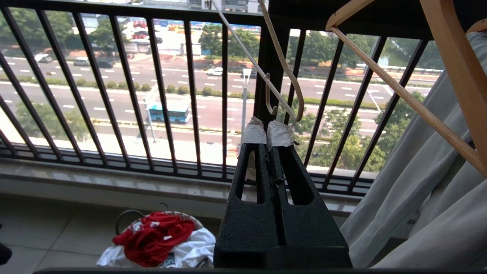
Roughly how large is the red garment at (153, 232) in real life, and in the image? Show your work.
Actual span ≈ 16.8 cm
Opposite edges: (141, 219), (170, 250)
Span in pixels = √((170 - 141)² + (250 - 219)²) = 42 px
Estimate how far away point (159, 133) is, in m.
1.16
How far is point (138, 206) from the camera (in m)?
1.36
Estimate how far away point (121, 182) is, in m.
1.27
